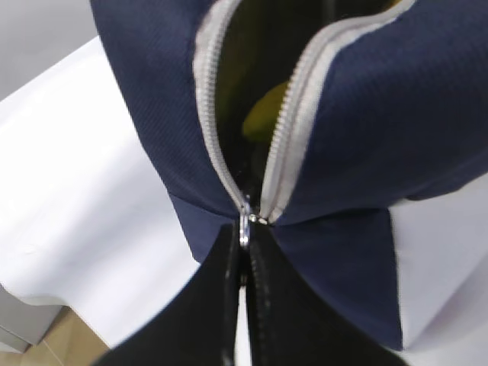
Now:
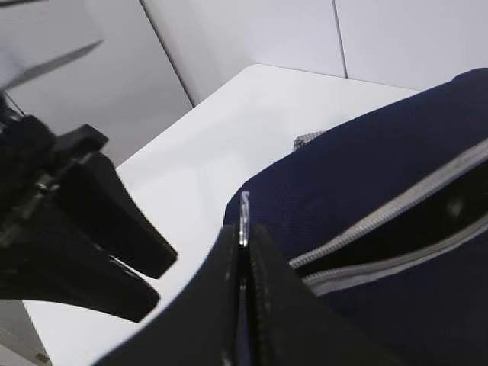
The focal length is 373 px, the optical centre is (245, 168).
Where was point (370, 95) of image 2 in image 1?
out of view
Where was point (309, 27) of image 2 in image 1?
out of view
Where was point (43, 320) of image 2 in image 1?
out of view
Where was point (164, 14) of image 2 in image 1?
out of view
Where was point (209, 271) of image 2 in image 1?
on the gripper
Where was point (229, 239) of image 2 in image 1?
on the gripper
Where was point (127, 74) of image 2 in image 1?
[54, 10]
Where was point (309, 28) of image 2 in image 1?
out of view
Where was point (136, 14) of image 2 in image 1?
out of view
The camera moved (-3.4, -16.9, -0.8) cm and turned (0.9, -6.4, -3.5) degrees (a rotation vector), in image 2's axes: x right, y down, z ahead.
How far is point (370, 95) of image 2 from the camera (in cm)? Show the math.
Same point in image 1: out of view, so can't triangulate
Depth ≈ 62.1 cm
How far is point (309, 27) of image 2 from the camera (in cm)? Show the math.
Same point in image 1: out of view, so can't triangulate
Depth ≈ 67.4 cm
